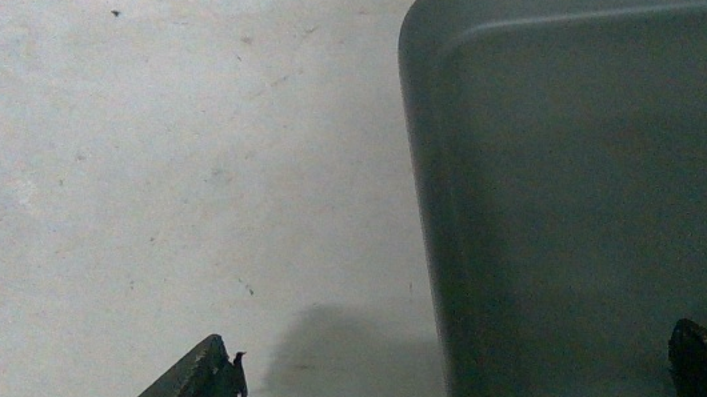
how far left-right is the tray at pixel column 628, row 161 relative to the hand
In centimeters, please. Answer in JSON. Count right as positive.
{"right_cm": 5.0}
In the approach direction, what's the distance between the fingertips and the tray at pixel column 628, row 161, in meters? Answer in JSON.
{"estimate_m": 0.050}
